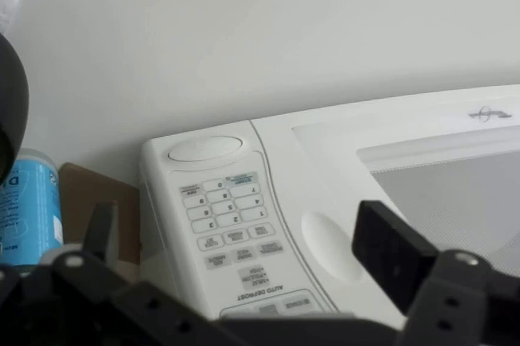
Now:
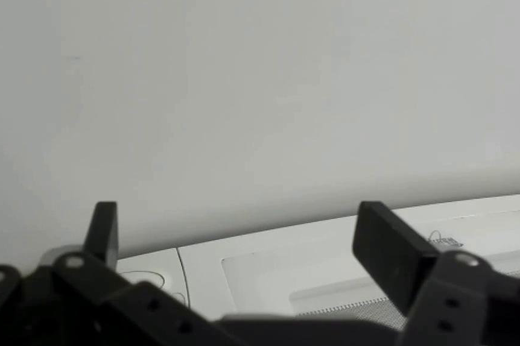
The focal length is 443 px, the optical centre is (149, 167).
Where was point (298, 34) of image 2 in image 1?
out of view
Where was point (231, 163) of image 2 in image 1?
[303, 34]
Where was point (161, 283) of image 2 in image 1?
[241, 143]
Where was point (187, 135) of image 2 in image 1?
[268, 2]
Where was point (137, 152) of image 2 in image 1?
[223, 18]
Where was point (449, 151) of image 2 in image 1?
[501, 33]
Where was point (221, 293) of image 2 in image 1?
[294, 152]
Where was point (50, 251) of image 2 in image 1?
[138, 122]
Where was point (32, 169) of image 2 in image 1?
[133, 32]
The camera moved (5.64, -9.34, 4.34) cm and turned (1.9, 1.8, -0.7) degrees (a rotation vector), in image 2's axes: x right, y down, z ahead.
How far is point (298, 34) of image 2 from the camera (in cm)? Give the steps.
In image 1: out of view, so can't triangulate
Estimated depth ≈ 27.0 cm
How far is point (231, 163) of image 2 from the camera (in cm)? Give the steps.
In image 1: (303, 34)
Lens distortion: small
With the camera's turn undone = (303, 34) rotated by (-1.9, -1.8, 0.7) degrees = (288, 53)
Disparity in y = 53 - 163 = -110 px
Pixels from centre = 53 - 167 = -114 px
Depth = (focal length × move down - pixels from centre × move ahead) / disparity = (443 × (-9.34) - (-114) × 4.34) / (-110) = (-4137.62 - (-494.76)) / (-110) = -3642.86 / (-110) = 33.1 cm
